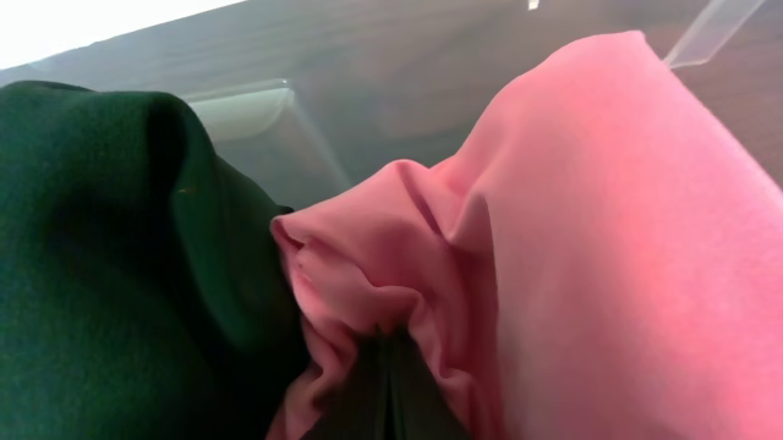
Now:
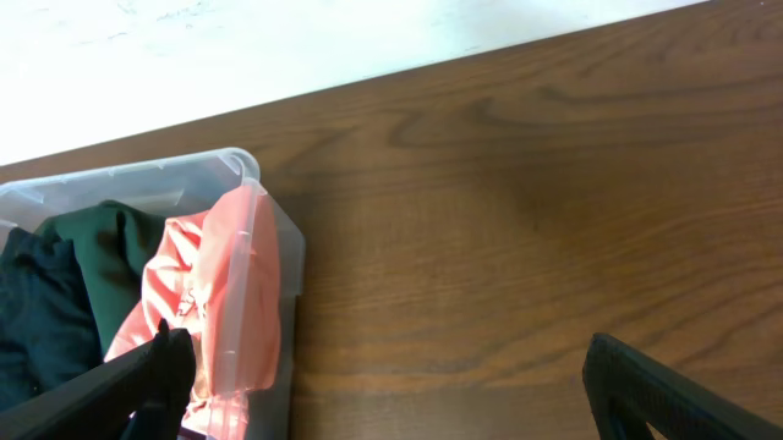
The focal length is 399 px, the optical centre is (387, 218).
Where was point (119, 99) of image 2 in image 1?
out of view
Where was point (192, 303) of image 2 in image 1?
out of view
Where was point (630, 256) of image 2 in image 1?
out of view
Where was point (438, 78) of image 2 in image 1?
out of view
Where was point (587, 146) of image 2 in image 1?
out of view
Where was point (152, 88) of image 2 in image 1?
out of view
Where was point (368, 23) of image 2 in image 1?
out of view
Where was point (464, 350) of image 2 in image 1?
out of view
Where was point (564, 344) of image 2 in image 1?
out of view
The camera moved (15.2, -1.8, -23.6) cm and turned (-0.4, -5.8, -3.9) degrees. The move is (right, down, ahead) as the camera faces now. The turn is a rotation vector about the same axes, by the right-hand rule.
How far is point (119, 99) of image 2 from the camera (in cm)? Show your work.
Same point in image 1: out of view, so can't triangulate
Depth by eye ≈ 48.4 cm
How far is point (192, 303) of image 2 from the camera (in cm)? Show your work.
Same point in image 1: out of view, so can't triangulate
Depth by eye ≈ 29.7 cm
